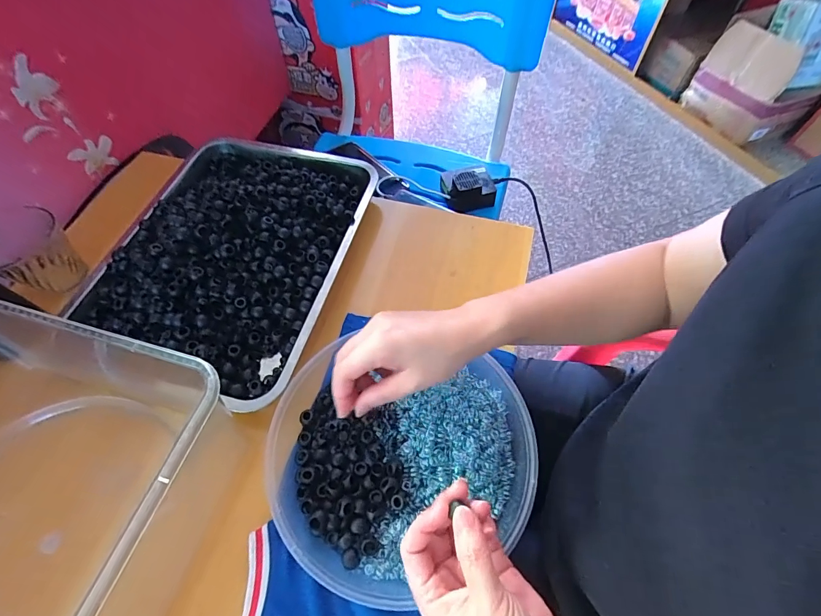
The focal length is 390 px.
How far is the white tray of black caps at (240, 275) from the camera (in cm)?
45.4
